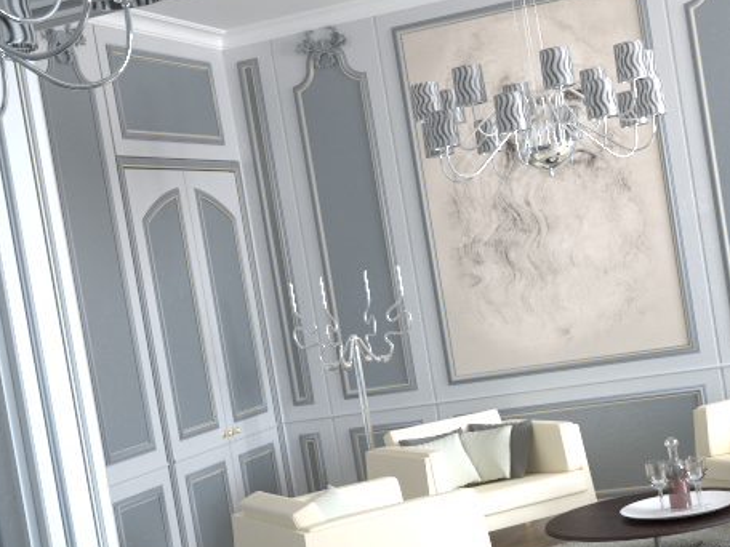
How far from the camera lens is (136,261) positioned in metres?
6.48

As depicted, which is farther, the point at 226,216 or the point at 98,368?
the point at 226,216

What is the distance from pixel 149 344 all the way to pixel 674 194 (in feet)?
8.46

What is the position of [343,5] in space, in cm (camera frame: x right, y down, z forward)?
(-11, -136, 728)

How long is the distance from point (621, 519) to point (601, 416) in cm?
144

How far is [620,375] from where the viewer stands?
22.7 feet

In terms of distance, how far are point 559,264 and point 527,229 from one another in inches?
9.4

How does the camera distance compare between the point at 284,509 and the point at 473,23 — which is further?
the point at 473,23

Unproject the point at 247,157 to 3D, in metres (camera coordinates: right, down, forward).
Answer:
(-0.62, -0.61, 7.60)

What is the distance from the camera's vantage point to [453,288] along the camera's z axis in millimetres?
7219

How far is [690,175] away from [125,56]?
5.04m

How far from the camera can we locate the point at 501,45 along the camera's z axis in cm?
706

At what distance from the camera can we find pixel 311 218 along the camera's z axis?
24.6 ft

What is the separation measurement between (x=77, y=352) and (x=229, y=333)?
3.09 m

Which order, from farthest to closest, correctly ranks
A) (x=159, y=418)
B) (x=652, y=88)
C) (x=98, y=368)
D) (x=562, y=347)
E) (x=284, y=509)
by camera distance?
(x=562, y=347) > (x=159, y=418) > (x=98, y=368) > (x=652, y=88) > (x=284, y=509)

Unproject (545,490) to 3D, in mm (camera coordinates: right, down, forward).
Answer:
(803, 967, 6262)

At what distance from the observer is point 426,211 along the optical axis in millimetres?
7244

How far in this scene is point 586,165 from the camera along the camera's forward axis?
22.8ft

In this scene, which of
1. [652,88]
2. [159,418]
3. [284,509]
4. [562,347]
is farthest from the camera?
[562,347]

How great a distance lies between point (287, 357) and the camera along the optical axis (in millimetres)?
7574

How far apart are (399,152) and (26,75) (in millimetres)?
3393

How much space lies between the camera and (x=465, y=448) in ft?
21.7
